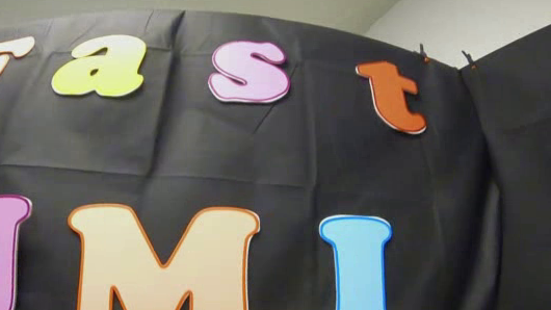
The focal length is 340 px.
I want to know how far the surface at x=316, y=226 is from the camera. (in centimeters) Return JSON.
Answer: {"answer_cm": 64.3}
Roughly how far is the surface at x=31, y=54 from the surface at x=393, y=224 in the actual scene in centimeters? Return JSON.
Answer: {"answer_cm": 102.7}
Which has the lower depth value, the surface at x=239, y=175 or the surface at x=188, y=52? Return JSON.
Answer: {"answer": "surface at x=239, y=175"}
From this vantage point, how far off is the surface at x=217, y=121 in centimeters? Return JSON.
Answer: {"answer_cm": 73.3}
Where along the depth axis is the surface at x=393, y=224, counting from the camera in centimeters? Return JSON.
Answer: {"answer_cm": 68.7}
